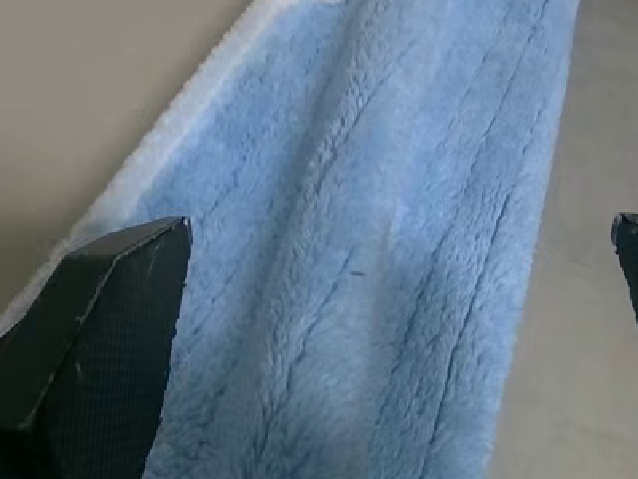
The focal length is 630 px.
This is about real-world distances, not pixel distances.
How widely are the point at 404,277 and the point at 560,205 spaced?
6.9 centimetres

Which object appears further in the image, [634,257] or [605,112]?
[605,112]

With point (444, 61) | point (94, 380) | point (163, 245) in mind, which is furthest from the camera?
point (444, 61)

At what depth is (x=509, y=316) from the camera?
153 millimetres

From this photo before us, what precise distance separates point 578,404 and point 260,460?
0.09 meters

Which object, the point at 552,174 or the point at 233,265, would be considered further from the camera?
the point at 552,174

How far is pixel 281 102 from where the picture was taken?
16.9cm

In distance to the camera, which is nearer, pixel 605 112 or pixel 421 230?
pixel 421 230

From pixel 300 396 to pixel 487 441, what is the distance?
0.05 m

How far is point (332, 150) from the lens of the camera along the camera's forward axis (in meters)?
0.16

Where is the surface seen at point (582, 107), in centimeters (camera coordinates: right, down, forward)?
(9.5, -4.8, 22.0)

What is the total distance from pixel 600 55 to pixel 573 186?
3.30 inches

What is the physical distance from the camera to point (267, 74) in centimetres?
17.4

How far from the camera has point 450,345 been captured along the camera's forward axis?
14.4 centimetres

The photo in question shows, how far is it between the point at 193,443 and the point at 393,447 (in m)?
0.04

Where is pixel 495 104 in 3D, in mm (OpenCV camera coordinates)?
(55, -42, 192)

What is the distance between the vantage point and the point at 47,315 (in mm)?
69

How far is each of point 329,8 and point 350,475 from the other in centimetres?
14.1

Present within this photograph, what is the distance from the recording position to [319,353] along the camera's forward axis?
12.4 cm

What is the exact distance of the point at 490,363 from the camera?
145mm

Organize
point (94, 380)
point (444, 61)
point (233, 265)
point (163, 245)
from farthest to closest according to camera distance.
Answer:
point (444, 61), point (233, 265), point (163, 245), point (94, 380)

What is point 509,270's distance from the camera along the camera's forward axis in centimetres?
15.9

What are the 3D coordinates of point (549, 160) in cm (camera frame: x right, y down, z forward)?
(7.0, -2.4, 18.7)
